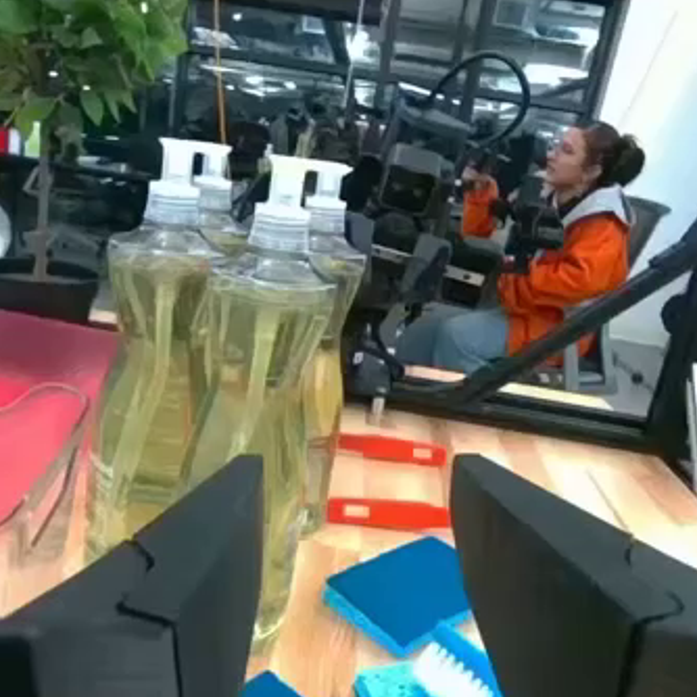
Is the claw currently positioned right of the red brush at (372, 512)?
No
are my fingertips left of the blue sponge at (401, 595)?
Yes
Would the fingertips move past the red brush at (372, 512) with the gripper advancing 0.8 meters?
Yes
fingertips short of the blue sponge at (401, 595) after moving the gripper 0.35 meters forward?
No
